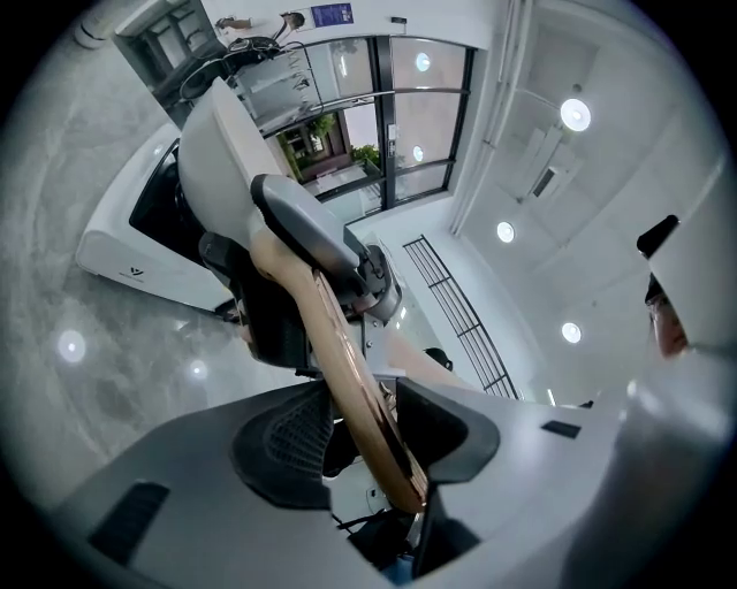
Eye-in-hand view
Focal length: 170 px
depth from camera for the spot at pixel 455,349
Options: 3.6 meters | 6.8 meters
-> 3.6 meters
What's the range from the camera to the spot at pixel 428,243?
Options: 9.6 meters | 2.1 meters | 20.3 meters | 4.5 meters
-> 4.5 meters
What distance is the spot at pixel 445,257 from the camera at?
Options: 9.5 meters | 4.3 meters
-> 4.3 meters
